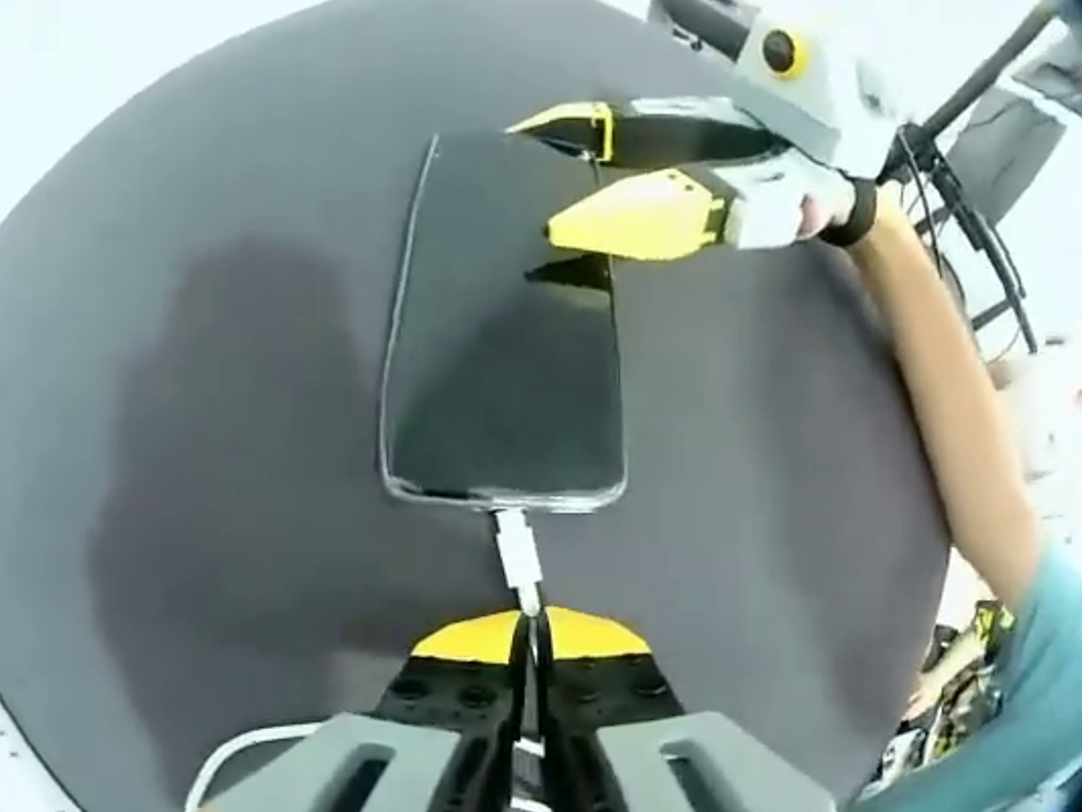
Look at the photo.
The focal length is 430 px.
Please check if the phone's width goes beyond 6 in. Answer yes or no.
Answer: No
